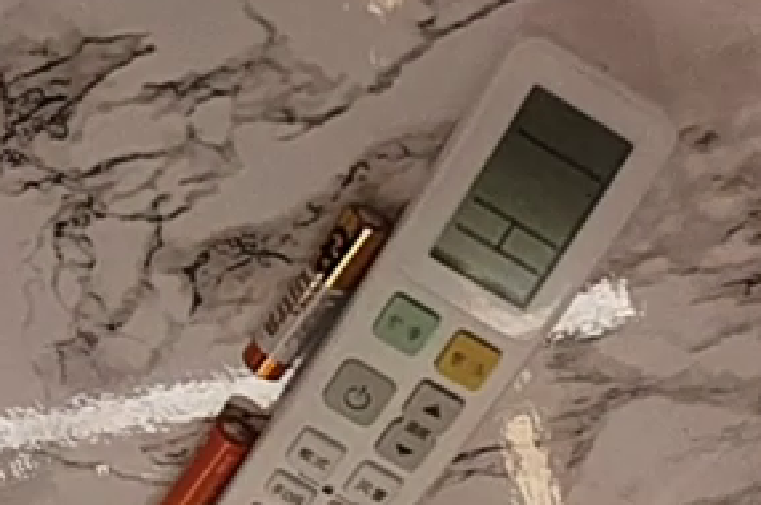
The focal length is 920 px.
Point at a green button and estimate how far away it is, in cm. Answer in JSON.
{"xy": [405, 322], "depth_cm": 17.0}
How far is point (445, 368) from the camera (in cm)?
17.0
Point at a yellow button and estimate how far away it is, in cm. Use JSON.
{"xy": [469, 362], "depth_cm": 16.9}
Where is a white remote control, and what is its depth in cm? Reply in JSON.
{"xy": [557, 152], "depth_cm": 15.8}
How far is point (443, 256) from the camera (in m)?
0.167
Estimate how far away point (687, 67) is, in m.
0.166
